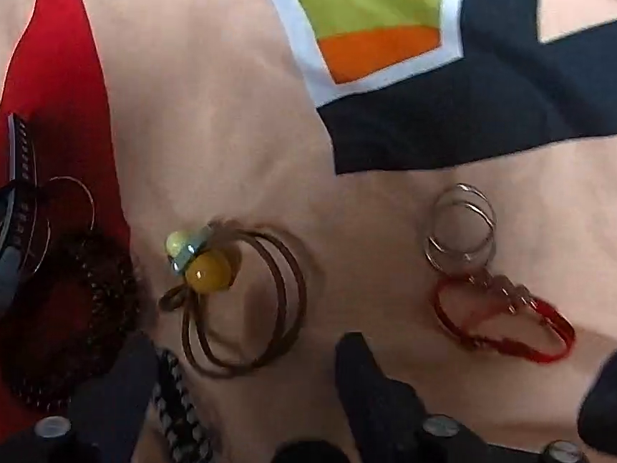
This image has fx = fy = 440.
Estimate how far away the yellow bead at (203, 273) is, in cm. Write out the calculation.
Physical size ≈ 1.9 cm
Endpoints: (185, 278), (232, 266)
Apparent size = √((232 − 185)² + (278 − 266)²) = 49 px
Depth = focal length × physical size / apparent size = 440 × 1.9 / 49 = 17.1 cm
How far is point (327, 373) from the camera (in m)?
0.13
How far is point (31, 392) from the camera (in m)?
0.16
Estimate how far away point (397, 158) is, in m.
0.17
